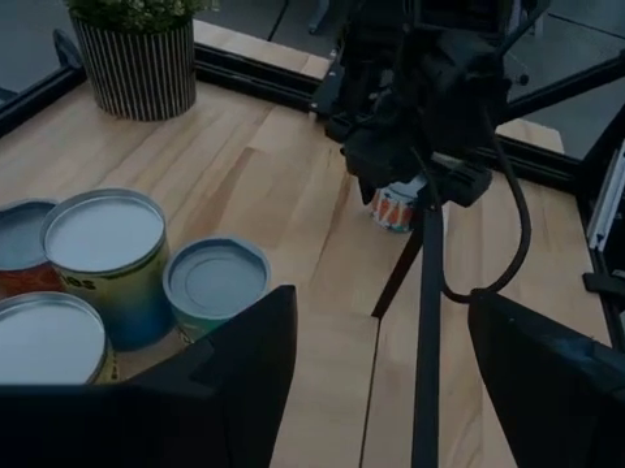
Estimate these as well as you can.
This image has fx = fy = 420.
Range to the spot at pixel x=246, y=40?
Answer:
about 76cm
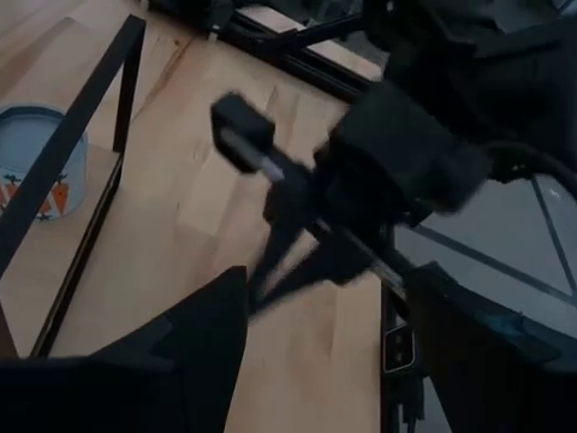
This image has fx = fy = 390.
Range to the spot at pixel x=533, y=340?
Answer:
about 6cm
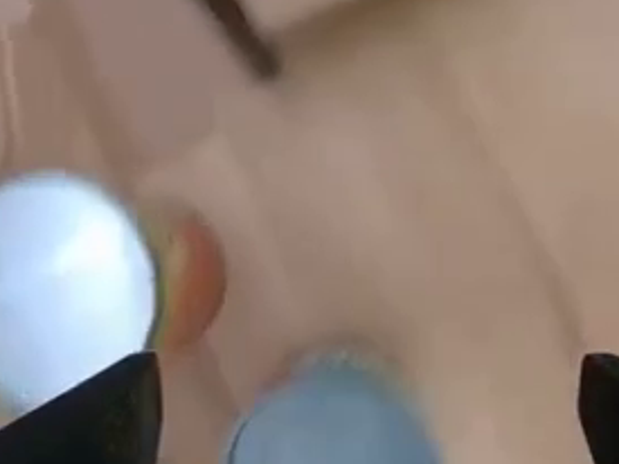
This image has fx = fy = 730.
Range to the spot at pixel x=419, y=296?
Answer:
about 29cm
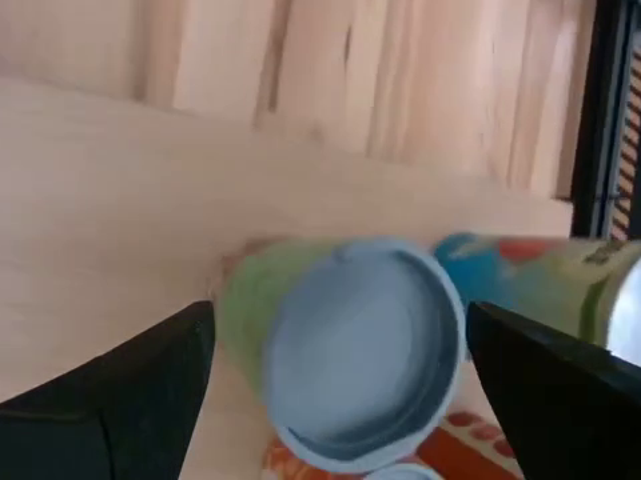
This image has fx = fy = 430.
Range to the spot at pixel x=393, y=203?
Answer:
about 22cm
